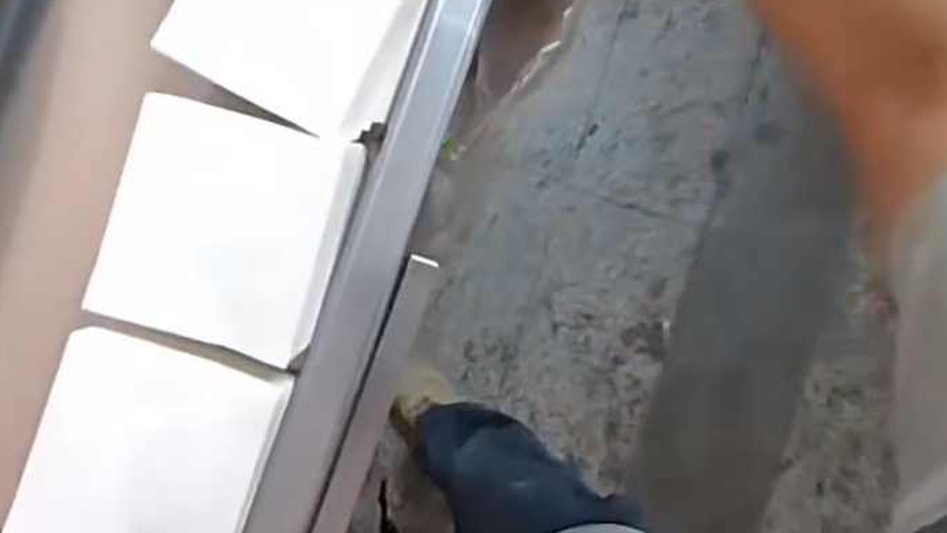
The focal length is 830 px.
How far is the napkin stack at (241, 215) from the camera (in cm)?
44.4
